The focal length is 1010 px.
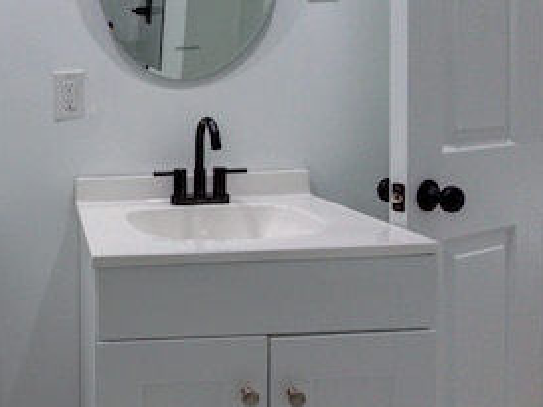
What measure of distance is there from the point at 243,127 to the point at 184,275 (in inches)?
33.0

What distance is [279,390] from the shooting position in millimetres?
1715

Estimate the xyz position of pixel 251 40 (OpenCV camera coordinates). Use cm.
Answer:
(-5, -39, 243)

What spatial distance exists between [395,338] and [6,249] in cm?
107

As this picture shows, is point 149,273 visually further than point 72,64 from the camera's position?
No

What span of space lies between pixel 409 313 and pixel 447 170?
33 cm

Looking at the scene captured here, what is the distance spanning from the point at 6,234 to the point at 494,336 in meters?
1.15

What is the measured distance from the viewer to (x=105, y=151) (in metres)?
2.39

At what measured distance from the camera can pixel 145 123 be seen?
2405mm

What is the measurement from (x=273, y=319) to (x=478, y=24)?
73 cm

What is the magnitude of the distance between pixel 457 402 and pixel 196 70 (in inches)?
38.9

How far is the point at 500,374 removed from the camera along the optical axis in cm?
209

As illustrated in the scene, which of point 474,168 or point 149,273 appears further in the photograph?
point 474,168

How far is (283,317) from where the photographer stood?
1.72 m

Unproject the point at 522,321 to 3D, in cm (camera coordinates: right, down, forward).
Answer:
(52, 25, 214)

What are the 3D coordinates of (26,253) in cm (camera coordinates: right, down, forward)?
(-59, 12, 239)

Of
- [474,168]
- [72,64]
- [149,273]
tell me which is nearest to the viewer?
[149,273]

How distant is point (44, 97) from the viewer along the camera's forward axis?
236cm

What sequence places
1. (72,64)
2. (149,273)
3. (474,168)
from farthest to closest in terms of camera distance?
(72,64), (474,168), (149,273)

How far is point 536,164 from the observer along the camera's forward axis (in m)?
2.14

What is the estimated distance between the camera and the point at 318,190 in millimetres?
2495

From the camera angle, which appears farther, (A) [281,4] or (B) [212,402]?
(A) [281,4]

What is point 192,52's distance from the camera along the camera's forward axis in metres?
2.41
